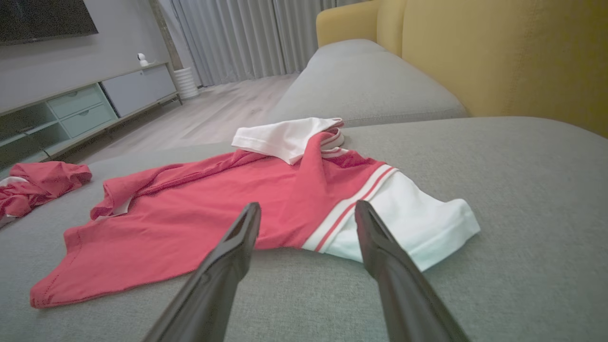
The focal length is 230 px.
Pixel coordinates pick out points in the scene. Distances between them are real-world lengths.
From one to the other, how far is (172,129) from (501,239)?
2.319 m

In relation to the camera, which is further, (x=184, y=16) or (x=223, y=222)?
(x=184, y=16)

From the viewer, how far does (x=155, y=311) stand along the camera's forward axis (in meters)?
0.192

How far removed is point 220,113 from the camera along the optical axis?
2.182 meters

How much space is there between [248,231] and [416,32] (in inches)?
51.45

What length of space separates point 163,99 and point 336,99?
104.17 inches

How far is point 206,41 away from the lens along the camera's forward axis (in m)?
3.437

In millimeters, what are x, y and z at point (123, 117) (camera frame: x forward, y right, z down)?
(2085, -1646, -661)

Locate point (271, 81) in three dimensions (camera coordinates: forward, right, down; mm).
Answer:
(3163, -440, -1468)

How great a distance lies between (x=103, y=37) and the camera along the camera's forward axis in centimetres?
222.4

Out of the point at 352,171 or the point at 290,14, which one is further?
the point at 290,14

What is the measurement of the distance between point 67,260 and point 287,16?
148.58 inches

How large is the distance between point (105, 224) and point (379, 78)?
0.793 m

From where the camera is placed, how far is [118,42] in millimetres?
2376

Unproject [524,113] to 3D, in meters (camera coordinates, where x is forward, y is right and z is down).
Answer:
(0.474, 0.463, -0.161)

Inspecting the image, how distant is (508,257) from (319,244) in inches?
5.78

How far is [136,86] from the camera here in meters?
2.217

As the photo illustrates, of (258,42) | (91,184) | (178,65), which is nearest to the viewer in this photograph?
(91,184)

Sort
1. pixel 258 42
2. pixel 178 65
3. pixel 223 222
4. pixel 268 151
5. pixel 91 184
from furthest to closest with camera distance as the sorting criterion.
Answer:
pixel 258 42 > pixel 178 65 > pixel 91 184 > pixel 268 151 > pixel 223 222

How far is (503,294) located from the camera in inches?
6.19

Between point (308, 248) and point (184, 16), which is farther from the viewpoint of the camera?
point (184, 16)

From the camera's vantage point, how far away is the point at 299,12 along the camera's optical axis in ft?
10.113

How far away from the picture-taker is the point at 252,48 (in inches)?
134.11
